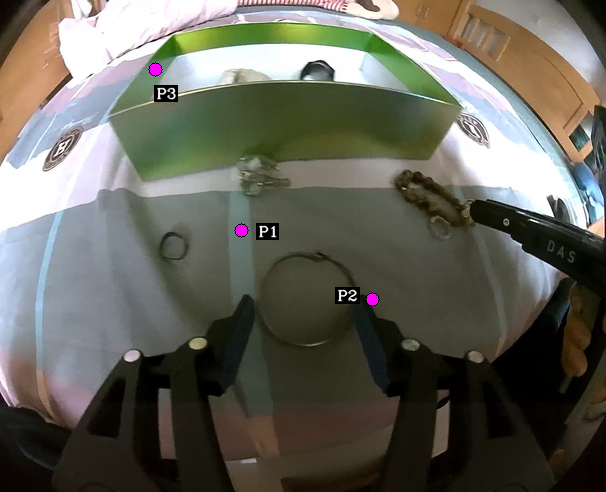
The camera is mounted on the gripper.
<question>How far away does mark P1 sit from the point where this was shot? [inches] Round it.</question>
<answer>About 6 inches from the camera.</answer>
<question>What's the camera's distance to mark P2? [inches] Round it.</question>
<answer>Maybe 5 inches.</answer>
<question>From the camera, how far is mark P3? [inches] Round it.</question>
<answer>Looks like 6 inches.</answer>
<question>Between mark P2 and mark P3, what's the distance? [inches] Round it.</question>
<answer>Just about 11 inches.</answer>
